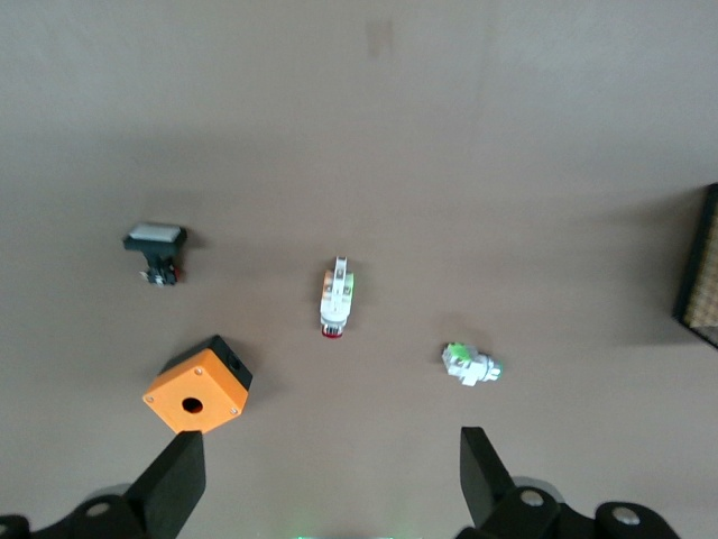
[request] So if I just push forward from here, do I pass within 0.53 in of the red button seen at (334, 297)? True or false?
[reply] False
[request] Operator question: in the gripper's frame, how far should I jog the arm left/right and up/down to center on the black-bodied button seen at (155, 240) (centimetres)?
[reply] 18.7 cm left and 7.2 cm up
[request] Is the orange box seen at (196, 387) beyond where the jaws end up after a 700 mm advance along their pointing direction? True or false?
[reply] False
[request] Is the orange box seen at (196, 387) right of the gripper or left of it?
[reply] Left
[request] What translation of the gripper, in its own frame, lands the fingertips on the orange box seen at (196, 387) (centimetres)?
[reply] 15.8 cm left, 7.6 cm down and 26.8 cm forward
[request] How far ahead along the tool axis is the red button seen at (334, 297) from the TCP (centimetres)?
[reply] About 27.4 cm
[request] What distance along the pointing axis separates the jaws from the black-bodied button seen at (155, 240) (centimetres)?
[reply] About 25.3 cm
